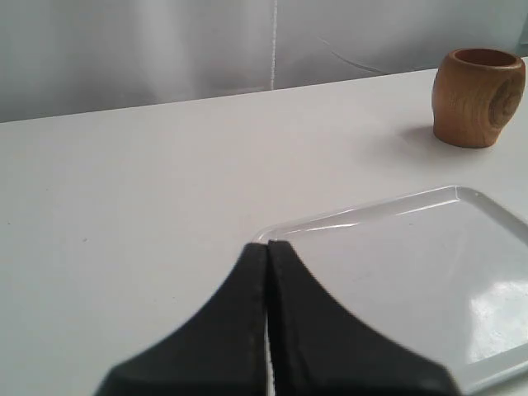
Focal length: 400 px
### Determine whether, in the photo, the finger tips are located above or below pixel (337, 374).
above

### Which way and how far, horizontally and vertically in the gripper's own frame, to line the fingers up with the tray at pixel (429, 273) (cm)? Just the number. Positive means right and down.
[13.2, 11.3]

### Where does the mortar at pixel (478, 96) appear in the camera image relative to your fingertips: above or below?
above

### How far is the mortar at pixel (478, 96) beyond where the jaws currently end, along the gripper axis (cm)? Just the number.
34.5

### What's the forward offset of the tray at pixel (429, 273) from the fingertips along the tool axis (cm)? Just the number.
17.9

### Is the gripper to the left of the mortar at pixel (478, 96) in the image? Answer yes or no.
yes

